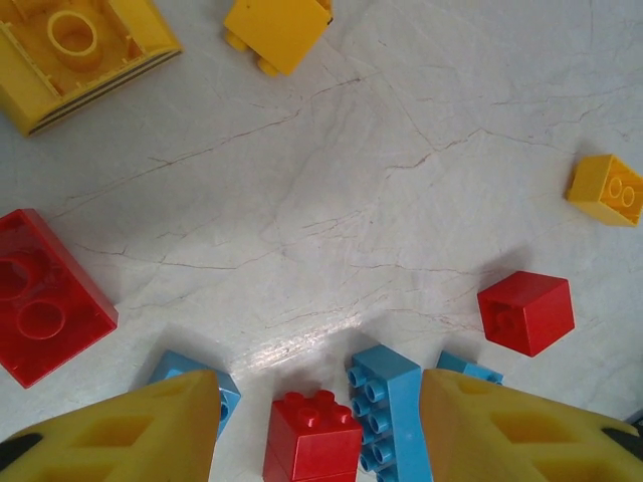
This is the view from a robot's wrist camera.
Query: How far away does the blue brick located at (387, 402) sit from the point where this was shot? No need to be exact.
Result: About 0.18 metres
Query: The small red block located at (313, 440) vs the spot at pixel (496, 55), which is nearer the lens?
Result: The small red block located at (313, 440)
Query: Say the depth of the spot at pixel (177, 297). No need to be exact.
Result: About 0.16 metres
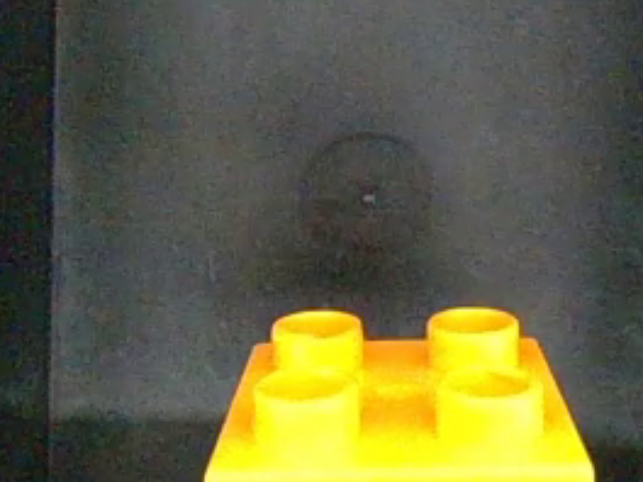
Query: How far away does the black open-topped plastic bin located at (364, 30) sit from the point where this was shot? No need to be exact.
Result: About 0.15 metres
Query: The small yellow-orange studded plastic brick located at (395, 468) vs the spot at pixel (356, 312), which is nearer the lens?
Result: The small yellow-orange studded plastic brick located at (395, 468)
Query: Say the depth of the spot at pixel (378, 115). No need to be exact.
Result: About 0.15 metres
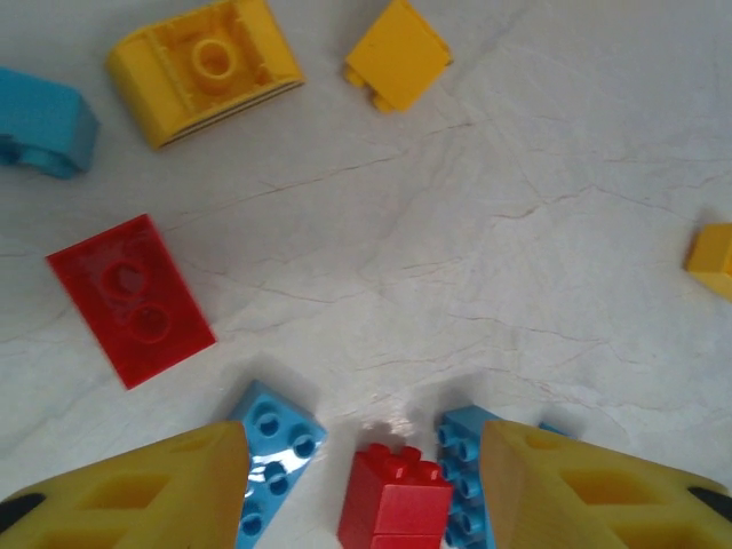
Query: How far away does the blue lego located at (275, 444) sit from the point where this was shot? No need to be exact.
Result: About 0.16 metres
Query: The spot at pixel (577, 80) vs the red lego located at (395, 503), which is nearer the lens?
Result: The red lego located at (395, 503)
Query: Say the depth of the spot at pixel (148, 203). No need to be exact.
Result: About 0.16 metres
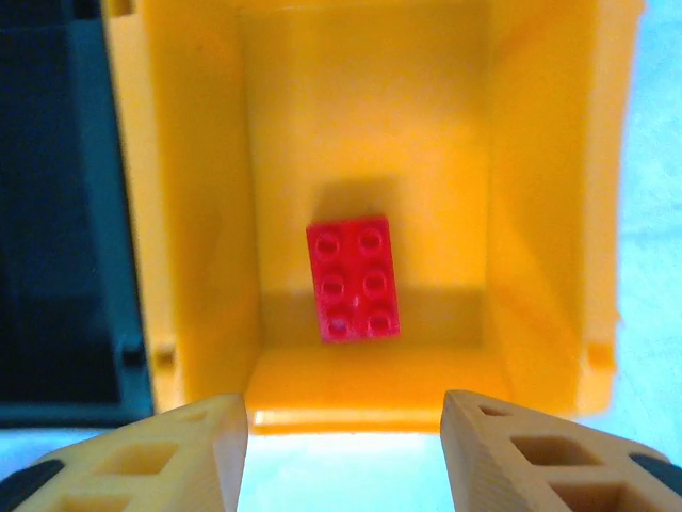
Query: How far away does the spot at pixel (464, 381) sit from the point where this was shot? No need to be exact.
Result: About 0.16 metres
Query: The orange-yellow bin located at (538, 213) vs the spot at pixel (318, 486), which is nearer the lens?
Result: The orange-yellow bin located at (538, 213)
Query: Say the depth of the spot at pixel (33, 326). No need to be exact.
Result: About 0.20 metres
